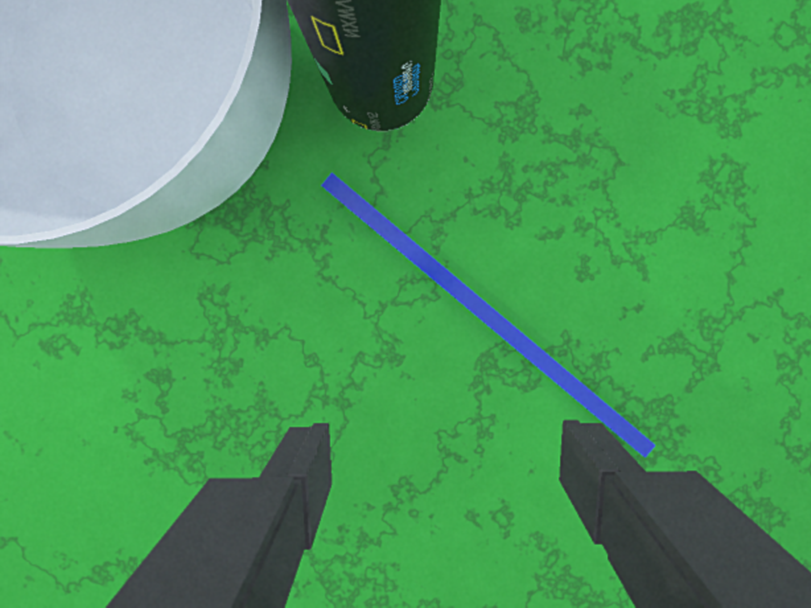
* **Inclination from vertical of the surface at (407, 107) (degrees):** 0
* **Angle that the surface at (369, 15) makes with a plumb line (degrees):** 0
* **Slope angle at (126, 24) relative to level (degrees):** 0
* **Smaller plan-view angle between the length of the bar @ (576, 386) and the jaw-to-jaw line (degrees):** 40
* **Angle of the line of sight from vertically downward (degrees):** 4
